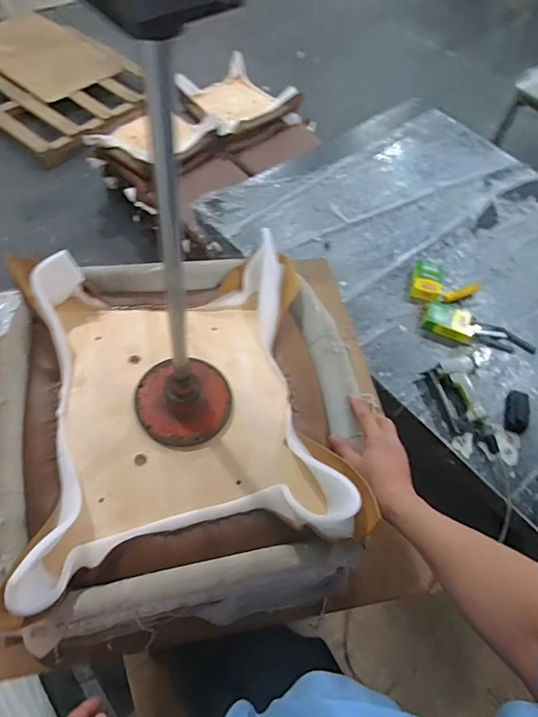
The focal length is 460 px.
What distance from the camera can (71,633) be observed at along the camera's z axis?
0.523 metres

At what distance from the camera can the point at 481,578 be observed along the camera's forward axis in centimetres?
45.2

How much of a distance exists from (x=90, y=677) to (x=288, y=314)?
126.0cm

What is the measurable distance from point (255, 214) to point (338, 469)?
39.91 inches

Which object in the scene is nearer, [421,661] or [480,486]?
[480,486]

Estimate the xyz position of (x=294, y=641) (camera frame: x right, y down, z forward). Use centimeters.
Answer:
(3.4, 37.7, 57.9)

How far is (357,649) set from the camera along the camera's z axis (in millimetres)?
1271

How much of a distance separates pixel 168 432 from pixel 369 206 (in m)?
1.140

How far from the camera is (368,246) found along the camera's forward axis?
142.3 cm

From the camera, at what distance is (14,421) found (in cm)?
63.0

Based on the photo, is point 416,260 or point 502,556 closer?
point 502,556

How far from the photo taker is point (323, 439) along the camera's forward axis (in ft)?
2.232

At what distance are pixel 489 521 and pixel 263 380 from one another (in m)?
0.750

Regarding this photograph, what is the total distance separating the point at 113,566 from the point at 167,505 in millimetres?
103

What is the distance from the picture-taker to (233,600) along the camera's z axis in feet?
1.884

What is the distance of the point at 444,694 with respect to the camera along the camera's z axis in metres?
1.180

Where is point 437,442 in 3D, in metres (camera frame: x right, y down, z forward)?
(0.410, 0.211, 1.136)

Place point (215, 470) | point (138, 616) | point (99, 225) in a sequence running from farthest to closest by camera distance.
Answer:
point (99, 225) → point (215, 470) → point (138, 616)

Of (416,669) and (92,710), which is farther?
(416,669)

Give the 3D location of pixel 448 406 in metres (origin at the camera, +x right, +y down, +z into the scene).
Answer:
(0.429, 0.121, 1.124)

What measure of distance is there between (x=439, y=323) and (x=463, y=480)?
0.407 metres

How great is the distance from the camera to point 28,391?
2.204 feet

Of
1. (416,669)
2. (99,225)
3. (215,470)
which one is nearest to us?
(215,470)
